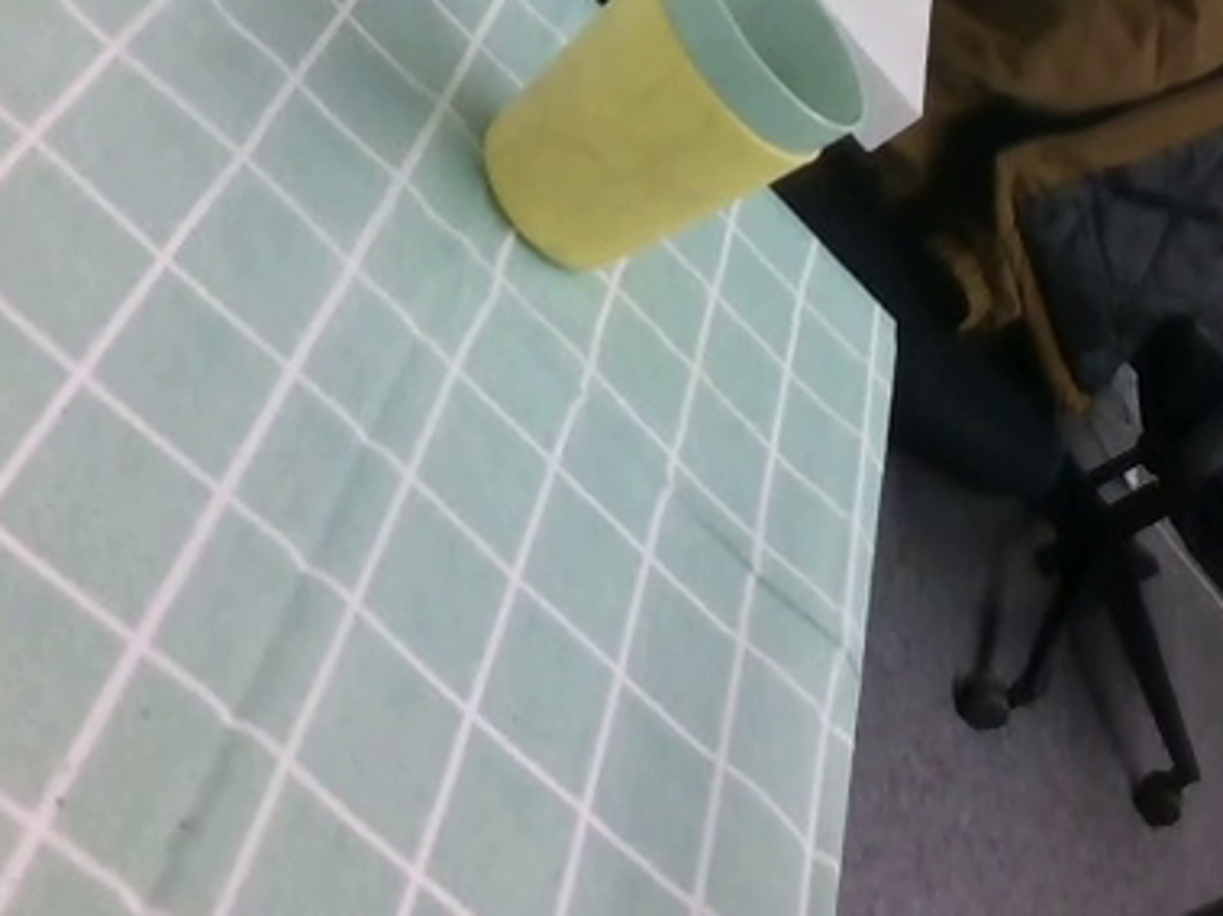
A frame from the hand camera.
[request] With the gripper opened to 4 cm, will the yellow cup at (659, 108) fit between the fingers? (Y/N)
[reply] N
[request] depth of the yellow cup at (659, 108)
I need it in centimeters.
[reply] About 55.1 cm
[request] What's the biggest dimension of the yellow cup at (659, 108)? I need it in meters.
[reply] About 0.117 m
